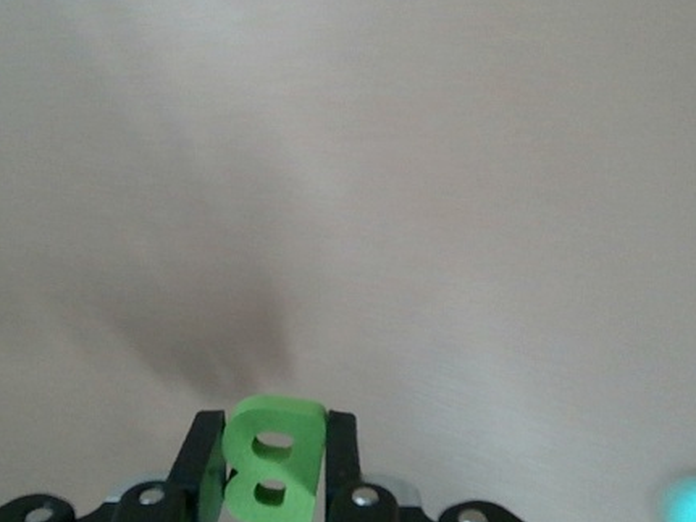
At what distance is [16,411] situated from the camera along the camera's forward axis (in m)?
0.176

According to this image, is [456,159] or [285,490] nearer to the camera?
[285,490]

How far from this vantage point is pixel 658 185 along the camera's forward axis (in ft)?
0.616

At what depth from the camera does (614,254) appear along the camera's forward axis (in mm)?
190

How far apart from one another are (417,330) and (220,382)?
0.059 m

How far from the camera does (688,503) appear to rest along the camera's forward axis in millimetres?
207

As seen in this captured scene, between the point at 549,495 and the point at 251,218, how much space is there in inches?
4.96

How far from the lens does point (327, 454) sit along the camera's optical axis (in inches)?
5.55

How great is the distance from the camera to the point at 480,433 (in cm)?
19.4

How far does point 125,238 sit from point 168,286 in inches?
0.72

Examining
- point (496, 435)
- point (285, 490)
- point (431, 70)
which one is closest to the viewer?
point (285, 490)

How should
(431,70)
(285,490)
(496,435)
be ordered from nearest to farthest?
(285,490) → (431,70) → (496,435)

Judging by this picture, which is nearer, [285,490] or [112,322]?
[285,490]

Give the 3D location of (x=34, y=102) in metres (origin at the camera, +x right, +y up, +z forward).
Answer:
(-0.085, 0.043, 0.163)

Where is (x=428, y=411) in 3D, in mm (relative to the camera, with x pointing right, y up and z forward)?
(24, -45, 191)

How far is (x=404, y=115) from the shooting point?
6.91 inches

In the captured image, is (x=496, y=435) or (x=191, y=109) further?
(x=496, y=435)

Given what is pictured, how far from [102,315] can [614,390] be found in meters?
0.154

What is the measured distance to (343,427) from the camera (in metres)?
0.154

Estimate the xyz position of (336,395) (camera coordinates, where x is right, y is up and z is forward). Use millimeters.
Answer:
(-4, -39, 187)

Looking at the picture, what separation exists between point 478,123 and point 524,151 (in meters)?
0.016

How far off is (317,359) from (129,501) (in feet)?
0.251

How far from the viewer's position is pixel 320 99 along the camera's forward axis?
0.564 feet
